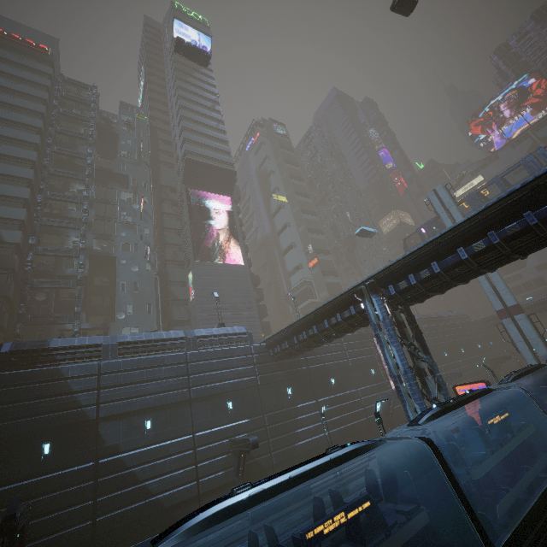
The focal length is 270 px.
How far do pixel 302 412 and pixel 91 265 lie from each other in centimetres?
3233

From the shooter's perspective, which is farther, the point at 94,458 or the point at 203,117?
the point at 203,117

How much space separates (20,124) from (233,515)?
49.3 m

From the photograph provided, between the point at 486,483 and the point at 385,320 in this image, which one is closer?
the point at 486,483

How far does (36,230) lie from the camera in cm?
3067

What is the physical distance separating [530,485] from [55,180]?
51.0 metres

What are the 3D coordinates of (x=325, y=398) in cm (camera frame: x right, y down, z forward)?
(513, 1242, 2712)

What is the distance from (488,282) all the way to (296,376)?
2470cm

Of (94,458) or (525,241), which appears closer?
(525,241)

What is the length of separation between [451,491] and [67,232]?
42241mm

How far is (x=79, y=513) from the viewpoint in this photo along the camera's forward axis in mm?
15352

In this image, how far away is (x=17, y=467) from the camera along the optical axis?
49.6ft

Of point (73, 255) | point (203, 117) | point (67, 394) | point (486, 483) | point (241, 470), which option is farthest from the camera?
point (203, 117)

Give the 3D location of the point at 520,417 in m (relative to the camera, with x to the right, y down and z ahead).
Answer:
(10.56, 6.15, 11.67)

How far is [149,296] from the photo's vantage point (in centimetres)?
3569

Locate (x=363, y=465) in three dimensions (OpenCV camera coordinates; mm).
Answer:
(7985, 16991, 24219)

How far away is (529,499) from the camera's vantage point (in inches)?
372

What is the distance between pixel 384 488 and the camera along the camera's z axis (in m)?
8.91

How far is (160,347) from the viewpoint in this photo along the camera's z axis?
22.0 meters

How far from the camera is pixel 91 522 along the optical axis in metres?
15.4

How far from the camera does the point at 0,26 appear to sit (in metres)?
40.1

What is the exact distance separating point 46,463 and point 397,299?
22.3 meters

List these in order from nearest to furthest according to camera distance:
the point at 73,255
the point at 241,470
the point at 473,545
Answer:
the point at 473,545 < the point at 241,470 < the point at 73,255
